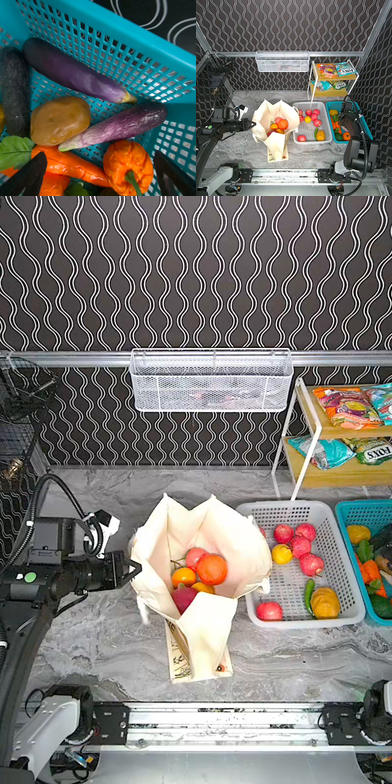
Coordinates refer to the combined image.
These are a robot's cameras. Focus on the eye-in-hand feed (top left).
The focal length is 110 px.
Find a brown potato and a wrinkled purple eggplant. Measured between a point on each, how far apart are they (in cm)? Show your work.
Brown potato: pixel (60, 120), depth ≈ 14.3 cm
Wrinkled purple eggplant: pixel (118, 125), depth ≈ 16.5 cm
Gap in the image plane ≈ 8.1 cm
Depth gap = 16.5 - 14.3 = 2.2 cm
Distance = sqrt(gap in the image plane^2 + depth gap^2) = sqrt(8.1^2 + 2.2^2) = 8.4 cm
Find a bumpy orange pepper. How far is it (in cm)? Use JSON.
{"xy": [127, 161], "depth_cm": 14.0}
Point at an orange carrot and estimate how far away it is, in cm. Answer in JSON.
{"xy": [71, 163], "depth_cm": 16.3}
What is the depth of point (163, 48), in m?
0.109
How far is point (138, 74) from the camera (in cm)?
15.2
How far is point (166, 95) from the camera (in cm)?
16.3
